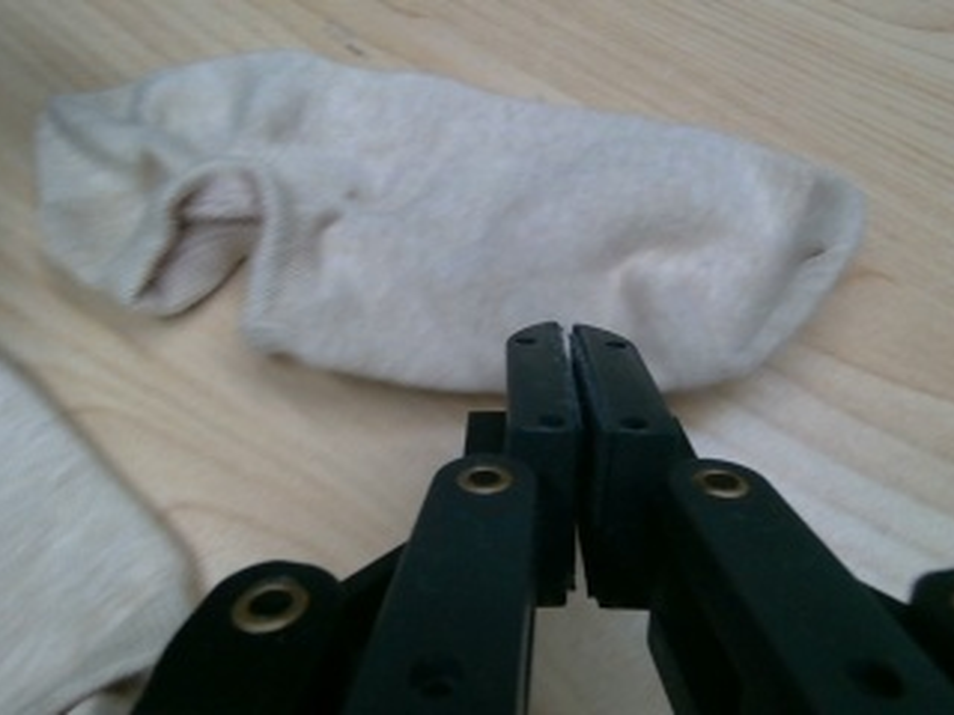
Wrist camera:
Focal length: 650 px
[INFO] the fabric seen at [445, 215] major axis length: 0.169m
